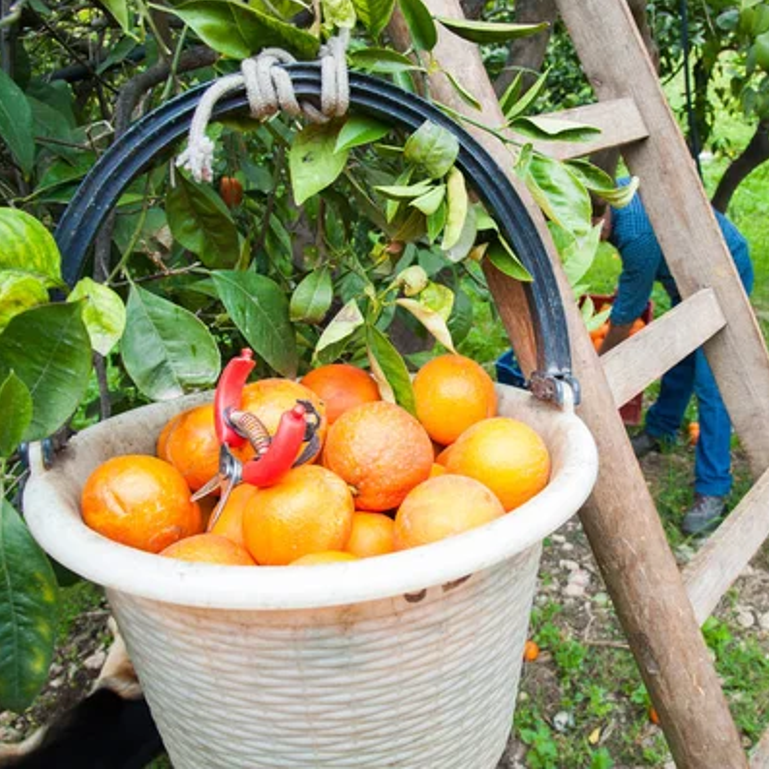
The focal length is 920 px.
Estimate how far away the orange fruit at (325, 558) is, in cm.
76.0
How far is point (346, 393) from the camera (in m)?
1.008
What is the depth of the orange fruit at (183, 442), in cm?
90.0
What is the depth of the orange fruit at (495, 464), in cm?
88.6
